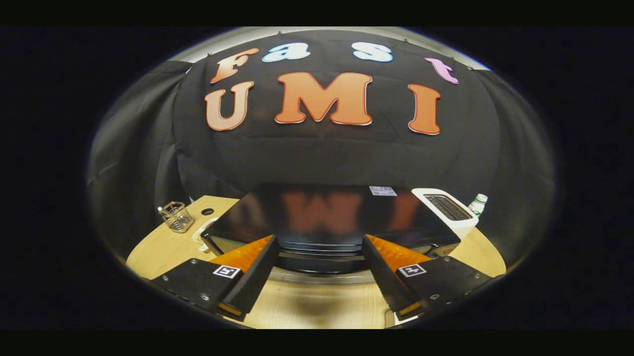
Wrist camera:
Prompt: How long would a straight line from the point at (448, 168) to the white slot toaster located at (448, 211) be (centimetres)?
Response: They're about 37.7 centimeters apart.

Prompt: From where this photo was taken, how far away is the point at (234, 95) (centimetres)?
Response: It's about 52.4 centimeters away.

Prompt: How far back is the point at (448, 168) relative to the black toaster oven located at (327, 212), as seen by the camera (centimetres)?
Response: Close to 30.2 centimeters.

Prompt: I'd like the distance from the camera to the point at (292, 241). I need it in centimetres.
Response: The point at (292, 241) sits about 17.6 centimeters away.

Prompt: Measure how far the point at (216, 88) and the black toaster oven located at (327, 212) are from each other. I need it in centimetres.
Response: ~80.6 centimeters

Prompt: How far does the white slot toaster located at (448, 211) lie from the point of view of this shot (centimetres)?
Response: 30.3 centimeters or so.

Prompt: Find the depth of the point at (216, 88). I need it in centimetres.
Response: I'd say 50.8 centimeters.

